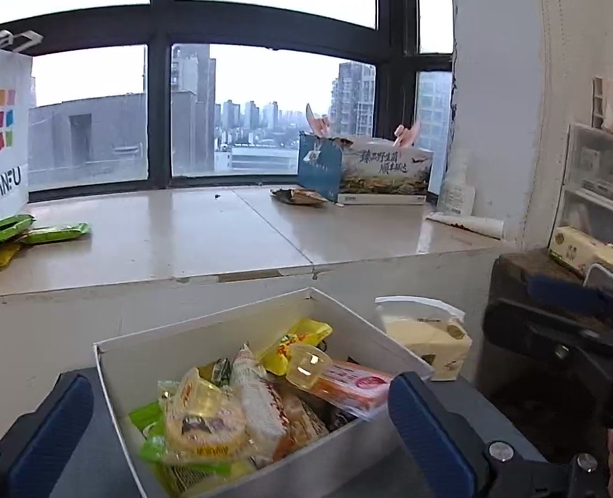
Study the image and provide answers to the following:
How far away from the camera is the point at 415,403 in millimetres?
96

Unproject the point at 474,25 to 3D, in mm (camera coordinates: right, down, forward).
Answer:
(470, -587, 739)

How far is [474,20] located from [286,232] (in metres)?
0.769

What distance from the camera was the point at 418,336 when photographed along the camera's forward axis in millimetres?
467

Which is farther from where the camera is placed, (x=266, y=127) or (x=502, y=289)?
(x=266, y=127)

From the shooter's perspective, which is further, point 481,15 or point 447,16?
point 447,16

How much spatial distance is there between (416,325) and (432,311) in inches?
1.22

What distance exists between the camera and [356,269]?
56.1 cm

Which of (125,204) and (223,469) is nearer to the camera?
(223,469)

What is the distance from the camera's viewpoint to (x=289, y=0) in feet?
2.836

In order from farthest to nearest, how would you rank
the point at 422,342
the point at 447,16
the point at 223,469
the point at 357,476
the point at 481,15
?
the point at 447,16 → the point at 481,15 → the point at 422,342 → the point at 357,476 → the point at 223,469

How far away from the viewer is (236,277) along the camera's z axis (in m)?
0.477

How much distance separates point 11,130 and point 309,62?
0.837 metres

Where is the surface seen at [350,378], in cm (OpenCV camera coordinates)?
(4.5, 12.4, 32.9)

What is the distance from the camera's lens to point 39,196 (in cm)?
75.3

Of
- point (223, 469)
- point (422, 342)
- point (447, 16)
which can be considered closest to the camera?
point (223, 469)

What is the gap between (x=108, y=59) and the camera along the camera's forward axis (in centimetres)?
74.2

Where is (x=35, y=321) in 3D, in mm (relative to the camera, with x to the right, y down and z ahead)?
(-351, 93, 364)

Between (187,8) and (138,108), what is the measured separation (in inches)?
12.18

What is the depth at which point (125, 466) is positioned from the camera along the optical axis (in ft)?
0.964

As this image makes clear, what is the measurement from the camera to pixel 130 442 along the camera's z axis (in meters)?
0.316

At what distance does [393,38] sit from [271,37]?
41.7 centimetres

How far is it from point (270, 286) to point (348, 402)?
24.4 cm
